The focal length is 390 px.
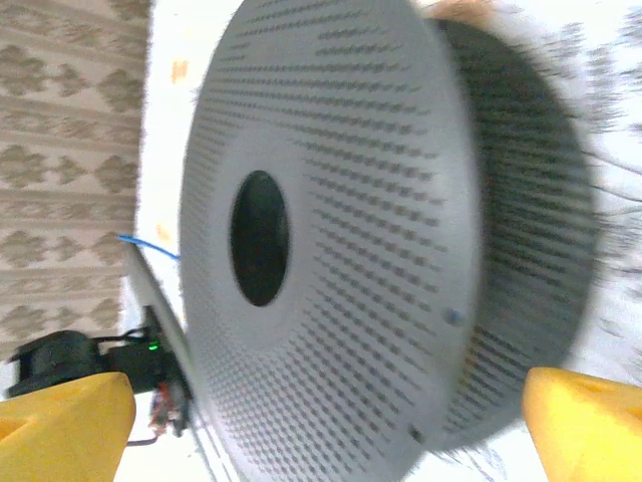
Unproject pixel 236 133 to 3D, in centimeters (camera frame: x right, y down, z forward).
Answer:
(-3.8, -4.6, 16.8)

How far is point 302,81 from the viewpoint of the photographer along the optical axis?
127 mm

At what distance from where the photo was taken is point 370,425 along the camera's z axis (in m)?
0.10

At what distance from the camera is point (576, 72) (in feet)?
0.40

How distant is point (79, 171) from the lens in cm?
65.6

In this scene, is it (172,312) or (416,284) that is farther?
(172,312)

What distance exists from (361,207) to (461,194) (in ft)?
0.10

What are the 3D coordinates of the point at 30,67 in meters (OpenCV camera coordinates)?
(-0.431, -0.254, 0.570)

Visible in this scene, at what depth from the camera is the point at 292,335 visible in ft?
0.44

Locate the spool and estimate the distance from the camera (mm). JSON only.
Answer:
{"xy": [341, 252], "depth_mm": 113}

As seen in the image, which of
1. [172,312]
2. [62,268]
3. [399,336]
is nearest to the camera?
[399,336]

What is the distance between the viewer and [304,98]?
126mm

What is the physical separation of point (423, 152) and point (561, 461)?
0.235ft

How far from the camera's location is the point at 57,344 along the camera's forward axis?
43.2 centimetres

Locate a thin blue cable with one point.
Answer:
(151, 245)

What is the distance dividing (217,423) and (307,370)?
95 millimetres

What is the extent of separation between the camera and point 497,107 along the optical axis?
13.9 cm

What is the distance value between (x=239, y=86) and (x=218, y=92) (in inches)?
0.90

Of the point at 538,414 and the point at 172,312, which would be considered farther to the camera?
the point at 172,312
